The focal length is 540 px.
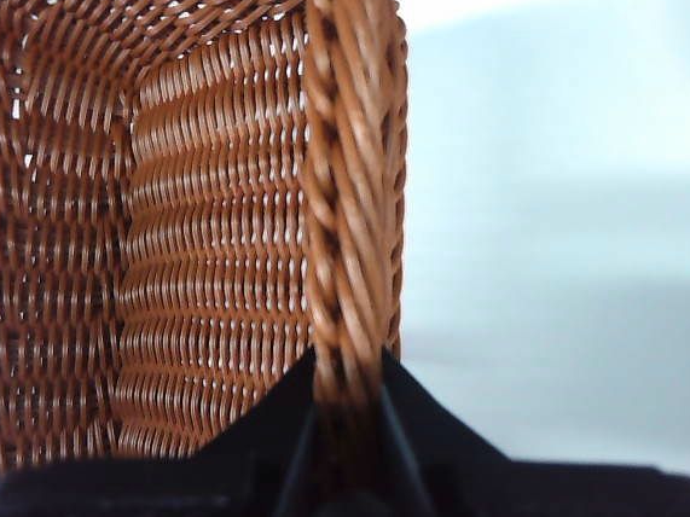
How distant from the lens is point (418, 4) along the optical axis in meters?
0.337

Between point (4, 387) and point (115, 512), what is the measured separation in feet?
0.690

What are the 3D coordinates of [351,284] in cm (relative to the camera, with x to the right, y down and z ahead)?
(0.1, 0.5, 10.6)

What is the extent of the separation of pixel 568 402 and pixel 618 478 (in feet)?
0.633

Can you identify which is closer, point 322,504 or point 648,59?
point 322,504

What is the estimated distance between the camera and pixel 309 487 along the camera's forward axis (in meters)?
0.096

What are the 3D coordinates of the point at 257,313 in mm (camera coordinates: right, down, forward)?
(-32, 20, 203)

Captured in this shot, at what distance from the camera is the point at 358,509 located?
0.091 m

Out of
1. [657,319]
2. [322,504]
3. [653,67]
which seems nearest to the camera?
[322,504]

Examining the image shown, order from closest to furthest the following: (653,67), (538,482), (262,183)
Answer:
(538,482) → (262,183) → (653,67)

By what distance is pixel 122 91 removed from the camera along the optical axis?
25.4 cm

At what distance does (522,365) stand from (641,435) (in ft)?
0.171

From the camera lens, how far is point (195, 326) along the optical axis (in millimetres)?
222

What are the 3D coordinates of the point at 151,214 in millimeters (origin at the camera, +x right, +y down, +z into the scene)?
(-87, -20, 245)

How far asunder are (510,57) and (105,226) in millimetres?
226

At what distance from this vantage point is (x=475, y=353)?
258 mm

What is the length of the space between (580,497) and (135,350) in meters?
0.225

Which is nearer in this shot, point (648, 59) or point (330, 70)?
point (330, 70)

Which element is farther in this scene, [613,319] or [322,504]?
[613,319]

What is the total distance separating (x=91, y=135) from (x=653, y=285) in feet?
0.841

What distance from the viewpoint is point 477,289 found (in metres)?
0.266

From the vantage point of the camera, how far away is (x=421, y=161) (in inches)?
11.91

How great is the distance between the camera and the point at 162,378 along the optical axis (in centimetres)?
23.2
